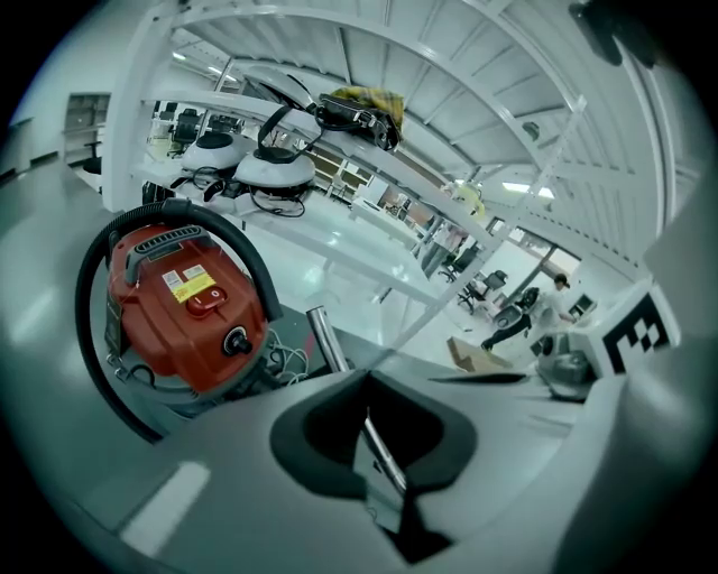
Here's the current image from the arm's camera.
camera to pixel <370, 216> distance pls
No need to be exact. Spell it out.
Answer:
One hundred nineteen centimetres
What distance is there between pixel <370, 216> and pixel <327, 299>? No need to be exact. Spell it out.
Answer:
Sixty-eight centimetres
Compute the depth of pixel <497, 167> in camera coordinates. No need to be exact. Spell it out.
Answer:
Sixty-eight centimetres
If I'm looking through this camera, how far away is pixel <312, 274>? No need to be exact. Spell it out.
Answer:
One hundred twenty-six centimetres
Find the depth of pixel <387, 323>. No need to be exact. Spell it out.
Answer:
One hundred twenty-six centimetres
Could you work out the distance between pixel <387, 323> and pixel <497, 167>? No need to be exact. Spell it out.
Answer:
One hundred twenty-five centimetres
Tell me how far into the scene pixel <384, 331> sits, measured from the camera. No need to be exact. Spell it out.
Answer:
One hundred eighteen centimetres
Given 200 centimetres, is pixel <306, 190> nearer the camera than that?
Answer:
Yes
